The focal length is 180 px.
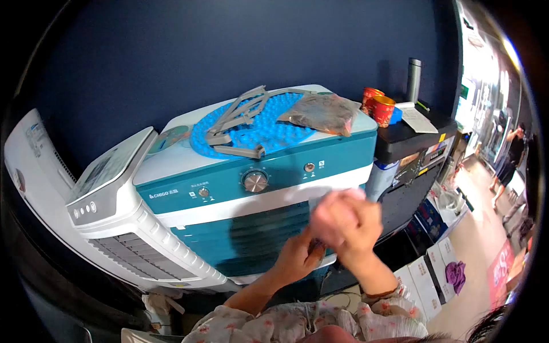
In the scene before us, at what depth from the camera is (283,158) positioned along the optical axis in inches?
12.79

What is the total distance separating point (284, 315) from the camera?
0.27m

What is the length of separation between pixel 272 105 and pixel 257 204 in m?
0.27

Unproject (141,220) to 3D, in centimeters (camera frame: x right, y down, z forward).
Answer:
(-39.0, 12.4, 40.9)

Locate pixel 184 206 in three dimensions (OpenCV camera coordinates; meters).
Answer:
(-0.199, 0.061, 0.361)

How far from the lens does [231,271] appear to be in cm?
64.9

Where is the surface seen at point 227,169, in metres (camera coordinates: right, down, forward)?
(-0.082, -0.018, 0.315)

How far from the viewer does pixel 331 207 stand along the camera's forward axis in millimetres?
208

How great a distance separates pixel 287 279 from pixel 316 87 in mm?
562

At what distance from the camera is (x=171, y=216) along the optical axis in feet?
1.33

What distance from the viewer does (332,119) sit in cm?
29.9

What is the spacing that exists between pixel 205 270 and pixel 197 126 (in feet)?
2.16

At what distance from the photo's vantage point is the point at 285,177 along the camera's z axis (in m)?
0.35

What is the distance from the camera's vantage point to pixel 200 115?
494 millimetres

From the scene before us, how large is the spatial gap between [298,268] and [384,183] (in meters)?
0.40

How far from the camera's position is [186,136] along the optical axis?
0.42 meters
